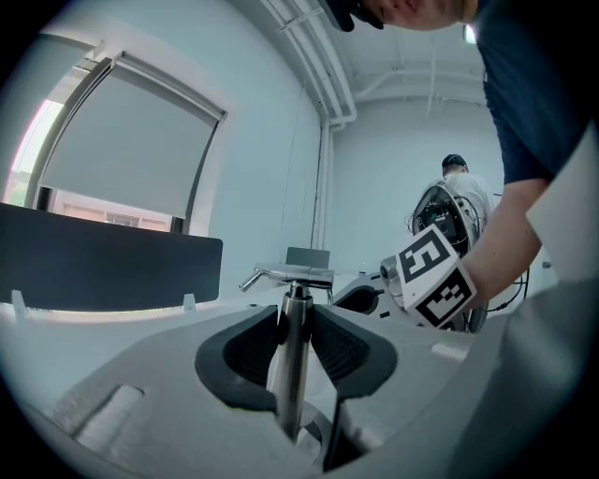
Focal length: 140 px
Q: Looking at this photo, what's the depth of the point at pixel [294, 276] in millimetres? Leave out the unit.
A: 102
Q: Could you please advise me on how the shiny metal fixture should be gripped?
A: Gently, around its upright post.
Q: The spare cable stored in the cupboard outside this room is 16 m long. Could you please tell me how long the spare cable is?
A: 16 m
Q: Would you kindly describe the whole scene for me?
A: A gripper with dark, curved jaws is around an upright, shiny metal post in a white-walled room with pipes near the ceiling. On the right, a person in a dark blue top reaches in near a white piece with black square markers, and someone in a dark cap and light top is further back. On the left, there is a window with a blind mostly lowered and a dark panel in front of it.
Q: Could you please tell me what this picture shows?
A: It shows a wide-angle view from a gripper whose dark jaws are around a shiny metal fixture that looks like a faucet, with people in a white room behind it.
